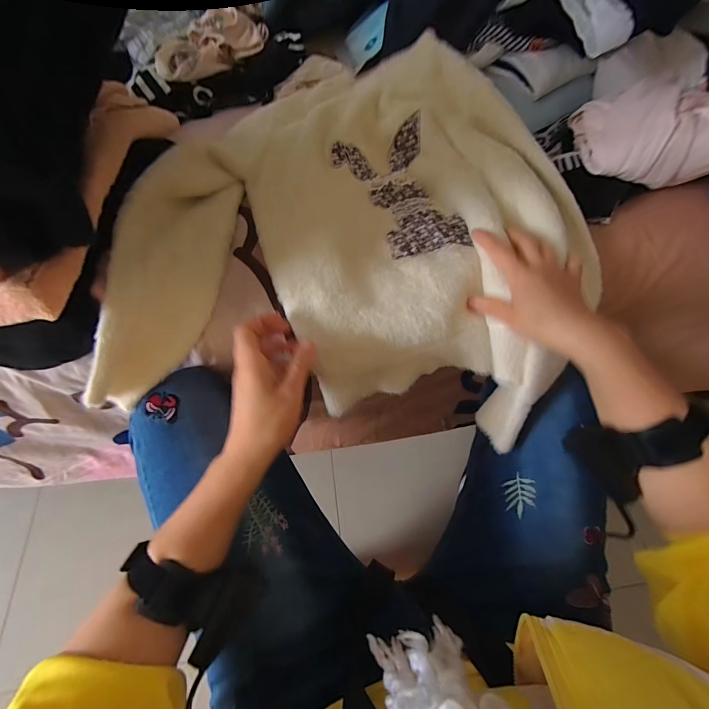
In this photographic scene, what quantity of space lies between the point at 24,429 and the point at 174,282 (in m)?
0.29

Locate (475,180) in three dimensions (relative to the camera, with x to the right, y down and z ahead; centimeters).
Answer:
(14.7, -21.2, 44.9)

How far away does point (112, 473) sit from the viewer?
1.826ft

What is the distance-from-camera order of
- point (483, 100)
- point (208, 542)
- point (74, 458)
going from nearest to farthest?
point (208, 542) < point (483, 100) < point (74, 458)

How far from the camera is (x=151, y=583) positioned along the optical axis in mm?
267

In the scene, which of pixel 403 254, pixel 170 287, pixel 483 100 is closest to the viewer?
pixel 170 287

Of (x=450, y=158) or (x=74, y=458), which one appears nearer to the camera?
(x=450, y=158)

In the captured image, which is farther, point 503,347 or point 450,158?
point 450,158

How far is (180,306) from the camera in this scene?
38.3cm

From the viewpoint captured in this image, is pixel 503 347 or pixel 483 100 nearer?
pixel 503 347

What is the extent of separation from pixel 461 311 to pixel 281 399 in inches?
8.66

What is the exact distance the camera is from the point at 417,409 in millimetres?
610

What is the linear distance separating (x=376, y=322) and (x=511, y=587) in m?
0.31

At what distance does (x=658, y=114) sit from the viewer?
1.377 ft

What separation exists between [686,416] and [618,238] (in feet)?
0.83

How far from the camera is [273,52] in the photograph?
0.57m

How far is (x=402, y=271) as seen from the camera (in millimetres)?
413

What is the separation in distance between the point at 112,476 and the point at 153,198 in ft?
1.37

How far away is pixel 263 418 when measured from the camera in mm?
313

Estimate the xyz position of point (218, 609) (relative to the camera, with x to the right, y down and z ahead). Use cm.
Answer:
(-10.7, 20.1, 29.2)

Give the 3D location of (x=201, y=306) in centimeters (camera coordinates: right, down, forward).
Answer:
(-16.6, -5.2, 40.1)

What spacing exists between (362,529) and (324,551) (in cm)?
34.7

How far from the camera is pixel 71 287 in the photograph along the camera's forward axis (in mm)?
319
